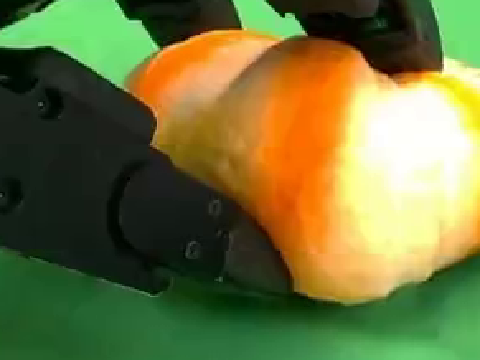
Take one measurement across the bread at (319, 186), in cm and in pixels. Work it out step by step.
Physical size ≈ 5.2 cm
Edge pixels: (301, 294), (344, 43)
Apparent size = √((344 - 301)² + (294 - 43)²) = 255 px
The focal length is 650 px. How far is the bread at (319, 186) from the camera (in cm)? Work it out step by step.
Depth = focal length × physical size / apparent size = 650 × 5.2 / 255 = 13.3 cm
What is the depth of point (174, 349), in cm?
13.8
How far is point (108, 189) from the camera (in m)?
0.093
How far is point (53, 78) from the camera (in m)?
0.089
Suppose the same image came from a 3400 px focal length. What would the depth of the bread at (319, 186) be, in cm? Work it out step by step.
Depth = focal length × physical size / apparent size = 3400 × 5.2 / 255 = 69.3 cm
